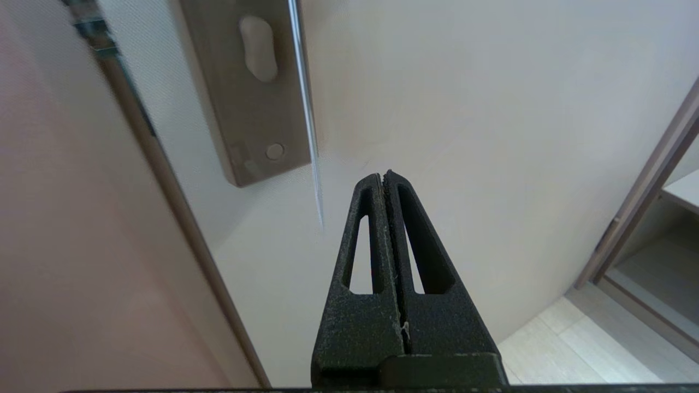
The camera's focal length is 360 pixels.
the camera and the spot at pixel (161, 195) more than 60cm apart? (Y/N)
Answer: N
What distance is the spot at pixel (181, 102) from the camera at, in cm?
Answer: 22.8cm
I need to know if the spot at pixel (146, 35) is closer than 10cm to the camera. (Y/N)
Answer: N
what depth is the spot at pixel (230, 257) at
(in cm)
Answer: 33.3cm
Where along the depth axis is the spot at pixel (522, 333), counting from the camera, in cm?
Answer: 98.0cm
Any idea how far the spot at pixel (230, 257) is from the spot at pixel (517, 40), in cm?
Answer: 34.9cm
